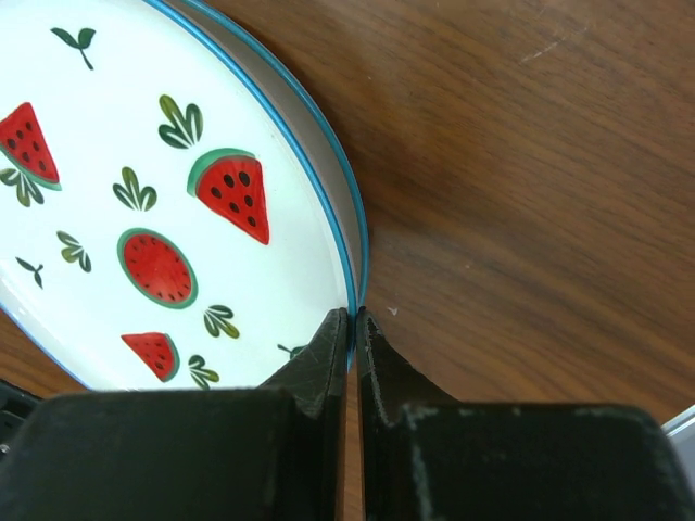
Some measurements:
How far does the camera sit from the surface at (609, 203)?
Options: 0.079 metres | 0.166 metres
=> 0.166 metres
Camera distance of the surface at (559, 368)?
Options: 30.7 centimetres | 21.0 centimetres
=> 21.0 centimetres
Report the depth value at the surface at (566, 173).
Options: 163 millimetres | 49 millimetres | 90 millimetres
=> 163 millimetres
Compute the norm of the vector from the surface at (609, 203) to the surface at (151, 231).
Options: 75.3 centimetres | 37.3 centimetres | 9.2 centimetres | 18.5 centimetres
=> 18.5 centimetres
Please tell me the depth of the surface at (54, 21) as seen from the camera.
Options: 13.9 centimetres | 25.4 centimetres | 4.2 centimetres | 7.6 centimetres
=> 13.9 centimetres
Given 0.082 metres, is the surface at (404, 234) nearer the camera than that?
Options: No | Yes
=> No
